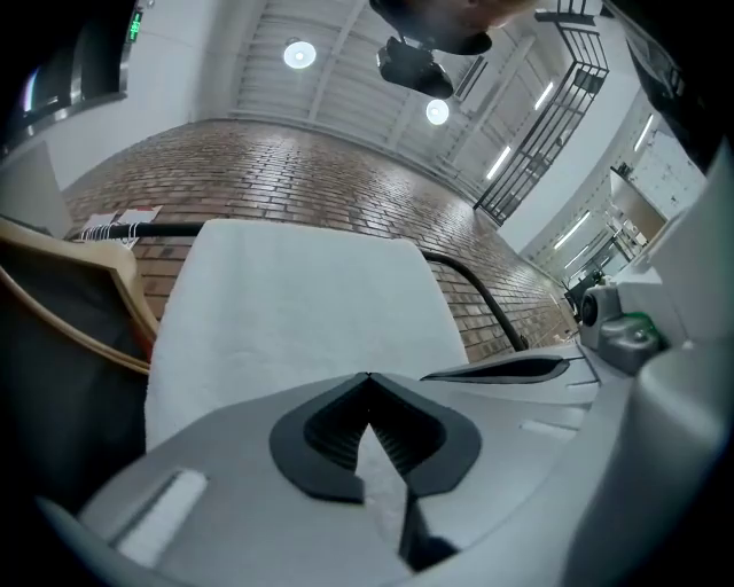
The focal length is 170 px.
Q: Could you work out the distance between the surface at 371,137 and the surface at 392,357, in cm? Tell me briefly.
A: Straight-line distance, the surface at 371,137 to the surface at 392,357: 436.1 centimeters.
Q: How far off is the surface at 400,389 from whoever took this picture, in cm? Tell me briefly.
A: In camera coordinates, the surface at 400,389 has a depth of 8.8 centimeters.
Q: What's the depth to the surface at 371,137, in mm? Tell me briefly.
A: From where the picture was taken, the surface at 371,137 is about 2939 millimeters away.
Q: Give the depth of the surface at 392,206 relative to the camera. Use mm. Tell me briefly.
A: The depth of the surface at 392,206 is 1085 millimeters.
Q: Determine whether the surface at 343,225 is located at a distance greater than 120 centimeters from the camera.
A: nope
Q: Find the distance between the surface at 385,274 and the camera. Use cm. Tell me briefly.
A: Relative to the camera, the surface at 385,274 sits at a depth of 25.7 centimeters.
